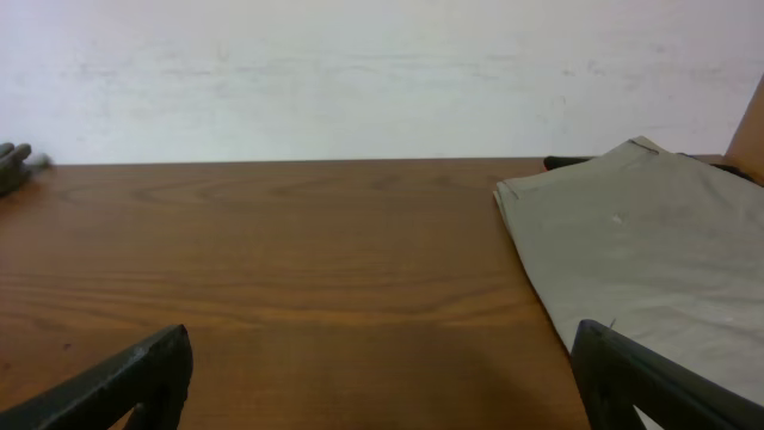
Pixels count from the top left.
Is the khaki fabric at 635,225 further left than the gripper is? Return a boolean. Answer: false
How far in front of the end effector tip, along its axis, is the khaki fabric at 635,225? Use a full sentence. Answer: Moving straight along its axis, the tool tip reaches the level of the khaki fabric at 635,225 after 29 centimeters.
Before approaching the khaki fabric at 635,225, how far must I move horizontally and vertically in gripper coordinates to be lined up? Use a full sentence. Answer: The sideways and vertical offset from the gripper's axis to the khaki fabric at 635,225 is 26 centimeters right and 10 centimeters down.
